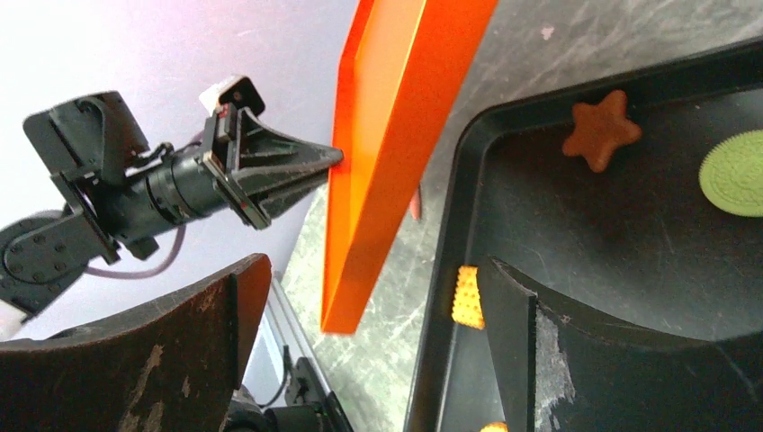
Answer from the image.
<question>From the camera's view, to sweep the brown star at 605,130 away from the gripper, do you sweep to the left?</question>
<answer>no</answer>
<question>If a spotlight sweeping sideways lit the green round cookie at 732,164 first and then the brown star at 605,130, which way was it moving, right or left?</question>
<answer>left</answer>
